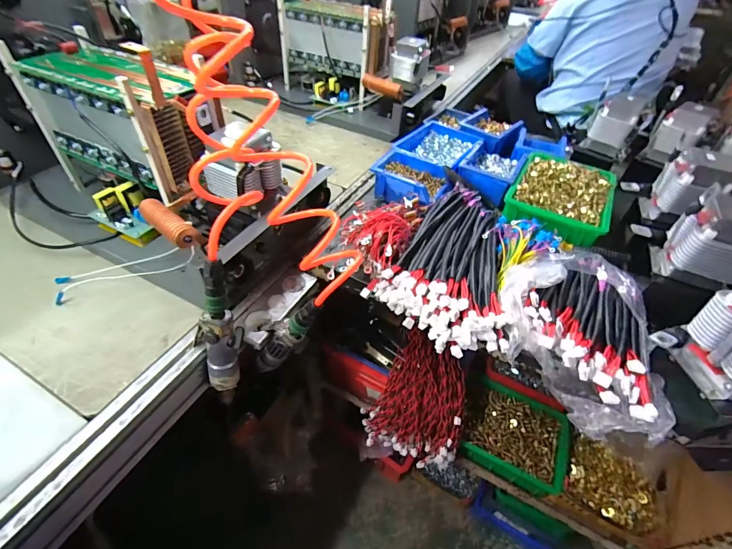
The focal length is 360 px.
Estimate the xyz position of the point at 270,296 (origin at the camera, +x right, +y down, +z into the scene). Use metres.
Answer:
(-0.156, 0.035, 0.585)

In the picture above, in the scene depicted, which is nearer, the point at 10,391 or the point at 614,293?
the point at 10,391

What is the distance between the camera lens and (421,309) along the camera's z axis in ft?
1.657

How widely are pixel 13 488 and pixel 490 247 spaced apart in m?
0.680

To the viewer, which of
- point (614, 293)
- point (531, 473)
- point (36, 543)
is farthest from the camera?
point (531, 473)

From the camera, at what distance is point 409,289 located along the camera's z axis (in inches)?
20.39

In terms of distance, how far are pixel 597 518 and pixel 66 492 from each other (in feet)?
2.839

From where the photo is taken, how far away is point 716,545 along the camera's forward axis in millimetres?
542

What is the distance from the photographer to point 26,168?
27.27 inches

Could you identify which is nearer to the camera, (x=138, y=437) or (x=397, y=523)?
(x=138, y=437)

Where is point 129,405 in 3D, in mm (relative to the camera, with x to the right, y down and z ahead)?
(-291, 161, 440)

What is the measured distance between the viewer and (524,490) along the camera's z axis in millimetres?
747

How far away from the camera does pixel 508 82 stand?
1.452m

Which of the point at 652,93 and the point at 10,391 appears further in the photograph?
the point at 652,93

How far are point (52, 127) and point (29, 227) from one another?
0.180 meters

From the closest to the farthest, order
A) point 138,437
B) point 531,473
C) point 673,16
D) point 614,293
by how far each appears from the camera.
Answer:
point 138,437, point 614,293, point 531,473, point 673,16

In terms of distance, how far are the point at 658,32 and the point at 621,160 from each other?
593mm

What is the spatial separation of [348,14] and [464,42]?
96.4cm

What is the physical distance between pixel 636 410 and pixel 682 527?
1.348ft

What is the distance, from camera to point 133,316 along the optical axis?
1.740 ft

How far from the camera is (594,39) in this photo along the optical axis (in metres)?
1.136

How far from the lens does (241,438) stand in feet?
3.064

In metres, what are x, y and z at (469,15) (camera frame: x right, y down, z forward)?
(0.460, -1.153, 1.589)
